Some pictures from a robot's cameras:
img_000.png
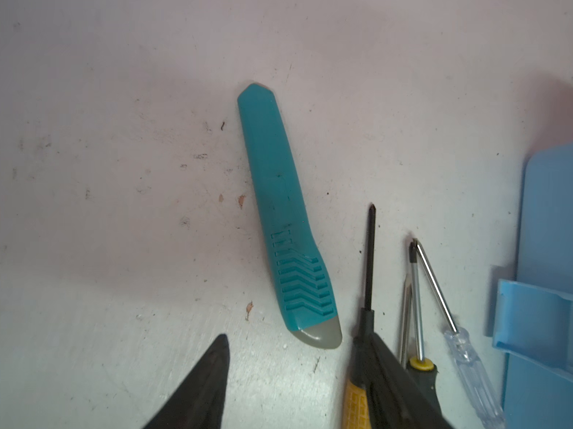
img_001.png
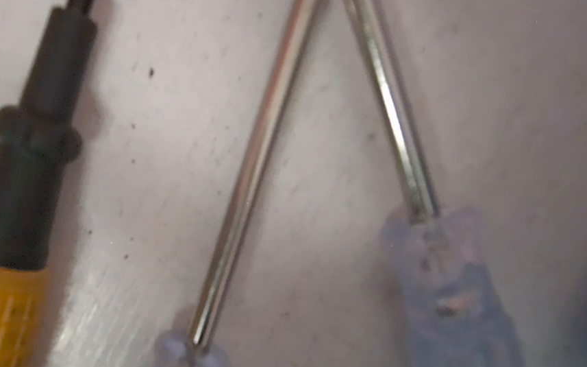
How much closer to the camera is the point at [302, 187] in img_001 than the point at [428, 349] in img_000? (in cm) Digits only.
8.2
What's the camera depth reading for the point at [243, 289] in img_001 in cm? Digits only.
9.2
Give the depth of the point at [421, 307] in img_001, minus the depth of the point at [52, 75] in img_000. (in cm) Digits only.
-4.1
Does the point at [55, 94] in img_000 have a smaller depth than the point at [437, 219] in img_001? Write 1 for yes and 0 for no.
0
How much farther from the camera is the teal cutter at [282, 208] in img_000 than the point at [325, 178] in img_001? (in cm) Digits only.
5.4
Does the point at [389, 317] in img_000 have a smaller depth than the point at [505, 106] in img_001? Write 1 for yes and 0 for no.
0
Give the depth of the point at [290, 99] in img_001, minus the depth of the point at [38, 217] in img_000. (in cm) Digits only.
-4.6
